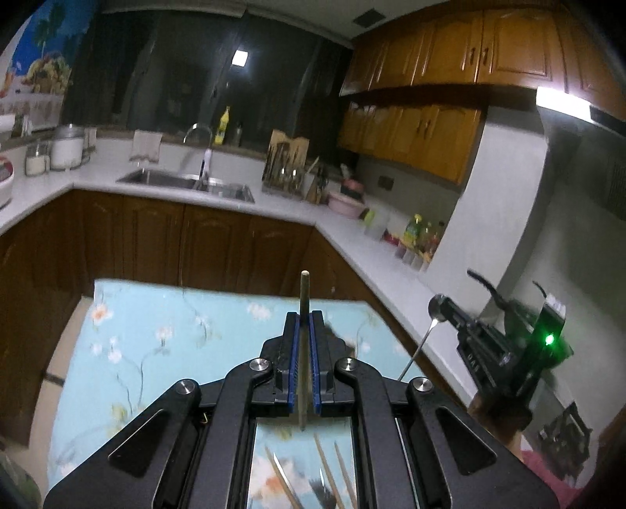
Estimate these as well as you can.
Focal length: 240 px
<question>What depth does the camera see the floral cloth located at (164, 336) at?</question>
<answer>Looks like 40.9 centimeters.</answer>
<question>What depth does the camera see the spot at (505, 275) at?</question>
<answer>Looks like 63.1 centimeters.</answer>
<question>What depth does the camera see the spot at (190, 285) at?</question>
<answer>Looks like 132.0 centimeters.</answer>
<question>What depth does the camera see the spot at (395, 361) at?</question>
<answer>Looks like 55.5 centimeters.</answer>
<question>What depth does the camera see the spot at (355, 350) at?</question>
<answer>Looks like 55.7 centimeters.</answer>
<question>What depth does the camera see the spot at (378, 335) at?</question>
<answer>Looks like 63.9 centimeters.</answer>
